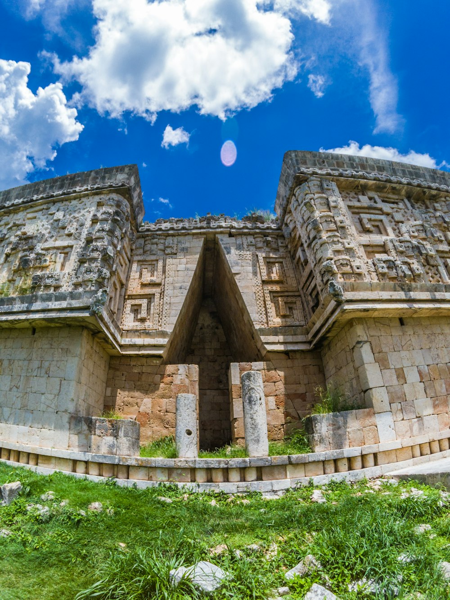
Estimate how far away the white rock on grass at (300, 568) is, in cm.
322.1
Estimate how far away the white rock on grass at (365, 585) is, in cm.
294.5
